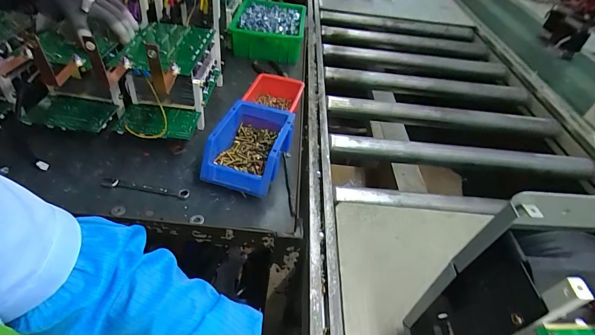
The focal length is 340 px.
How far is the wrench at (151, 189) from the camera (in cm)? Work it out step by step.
Edges: (101, 182), (190, 194)
Physical span across the view ~ 13.6 cm
Apparent span = sqrt((190 - 101)**2 + (194 - 182)**2) = 90 px
Depth = focal length * physical span / apparent span = 340 * 13.6 / 90 = 51.4 cm
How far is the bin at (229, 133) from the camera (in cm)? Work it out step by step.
Edges: (260, 104), (235, 190)
Physical span across the view ~ 14.6 cm
Apparent span = sqrt((260 - 235)**2 + (190 - 104)**2) = 90 px
Depth = focal length * physical span / apparent span = 340 * 14.6 / 90 = 55.2 cm
